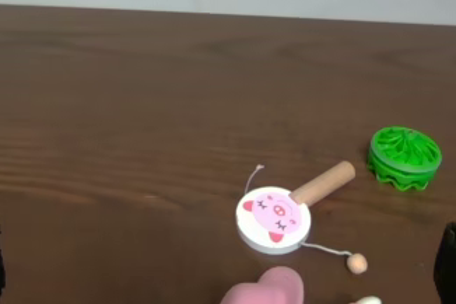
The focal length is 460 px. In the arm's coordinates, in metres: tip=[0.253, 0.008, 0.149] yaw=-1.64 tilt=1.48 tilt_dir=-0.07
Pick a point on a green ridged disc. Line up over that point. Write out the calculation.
Green ridged disc: at (404, 156)
Where the gripper would land: below the picture
Error right in the picture ~ 0.148 m
Error up in the picture ~ 0.200 m
Picture right, in the arm's axes = (cos(yaw), sin(yaw)) = (cos(-1.64), sin(-1.64)) = (-0.069, -0.998)
Picture up, in the arm's axes = (-sin(yaw), cos(yaw)) = (0.998, -0.069)
Move = error right * picture right + error up * picture up = 0.148 * (-0.069, -0.998) + 0.200 * (0.998, -0.069) = (0.189, -0.162) m
Goal = tip + move = (0.253, 0.008) + (0.189, -0.162) = (0.442, -0.154) m
Distance to move = sqrt(0.189**2 + (-0.162)**2) = 0.249 m
Lined up before the move (within 0.02 m)? 0.249 >= 0.02, so no
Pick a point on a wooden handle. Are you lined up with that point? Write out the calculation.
Wooden handle: at (326, 182)
Where the gripper would land: below the picture
Error right in the picture ~ 0.087 m
Error up in the picture ~ 0.181 m
Picture right, in the arm's axes = (cos(yaw), sin(yaw)) = (cos(-1.64), sin(-1.64)) = (-0.069, -0.998)
Picture up, in the arm's axes = (-sin(yaw), cos(yaw)) = (0.998, -0.069)
Move = error right * picture right + error up * picture up = 0.087 * (-0.069, -0.998) + 0.181 * (0.998, -0.069) = (0.175, -0.099) m
Goal = tip + move = (0.253, 0.008) + (0.175, -0.099) = (0.428, -0.091) m
Distance to move = sqrt(0.175**2 + (-0.099)**2) = 0.201 m
Lined up (within 0.02 m)? 0.201 >= 0.02, so no
